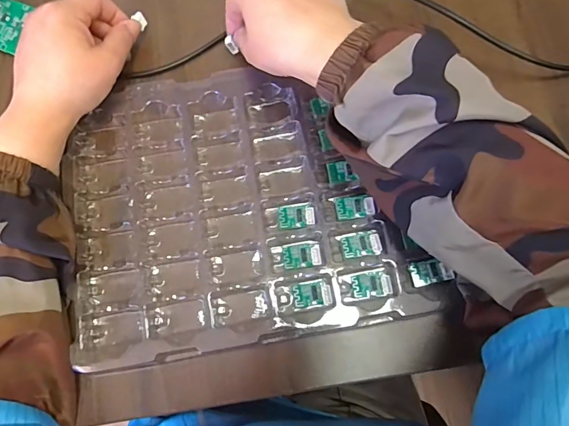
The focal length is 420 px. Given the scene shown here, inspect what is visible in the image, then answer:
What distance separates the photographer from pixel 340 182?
0.323m

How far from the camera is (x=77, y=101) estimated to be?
0.293m

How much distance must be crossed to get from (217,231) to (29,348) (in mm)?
141

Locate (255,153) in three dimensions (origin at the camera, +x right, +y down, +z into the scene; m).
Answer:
(-0.023, -0.047, 0.328)

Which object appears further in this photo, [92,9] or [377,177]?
[92,9]

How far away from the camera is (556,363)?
184 mm

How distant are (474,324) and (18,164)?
12.15 inches

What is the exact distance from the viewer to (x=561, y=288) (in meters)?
0.213

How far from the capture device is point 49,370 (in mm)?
266

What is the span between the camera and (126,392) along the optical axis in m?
0.289

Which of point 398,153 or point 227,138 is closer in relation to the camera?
point 398,153

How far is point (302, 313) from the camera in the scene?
0.981 feet

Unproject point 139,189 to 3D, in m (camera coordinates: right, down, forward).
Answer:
(-0.111, -0.018, 0.317)

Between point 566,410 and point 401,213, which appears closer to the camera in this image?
point 566,410

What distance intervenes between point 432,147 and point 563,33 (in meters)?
0.229

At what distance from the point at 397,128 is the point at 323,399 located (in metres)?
0.371

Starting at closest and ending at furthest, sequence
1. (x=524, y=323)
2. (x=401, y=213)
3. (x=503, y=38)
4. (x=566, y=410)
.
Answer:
(x=566, y=410) → (x=524, y=323) → (x=401, y=213) → (x=503, y=38)

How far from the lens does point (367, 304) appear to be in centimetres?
29.7

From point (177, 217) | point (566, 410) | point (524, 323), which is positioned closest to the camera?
point (566, 410)

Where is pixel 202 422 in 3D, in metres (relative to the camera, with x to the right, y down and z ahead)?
(-0.076, 0.195, 0.384)

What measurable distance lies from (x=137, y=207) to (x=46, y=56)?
0.397 ft

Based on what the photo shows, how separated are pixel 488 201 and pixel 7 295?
285mm

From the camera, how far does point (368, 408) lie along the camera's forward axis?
471 millimetres
